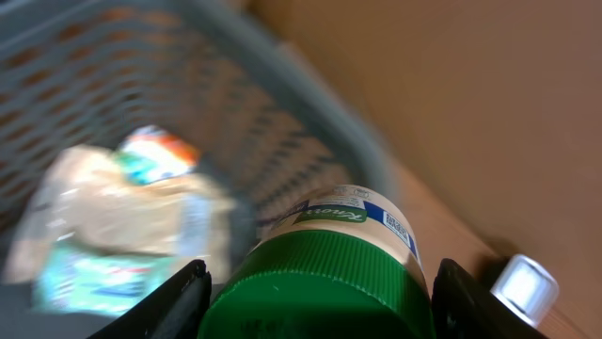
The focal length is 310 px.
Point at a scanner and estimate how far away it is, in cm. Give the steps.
Position in the image: (524, 282)
Edge pixels: (502, 272), (551, 306)
Size in pixels = √((551 − 502)² + (306 − 272)²) = 60 px
Real size ≈ 11.5 cm
Distance = focal length × real size / size in pixels = 310 × 11.5 / 60 = 59.4 cm
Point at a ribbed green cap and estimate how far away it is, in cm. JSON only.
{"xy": [324, 288], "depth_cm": 6.7}
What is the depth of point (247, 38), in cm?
24.3
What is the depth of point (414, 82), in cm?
51.5
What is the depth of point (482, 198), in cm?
59.8
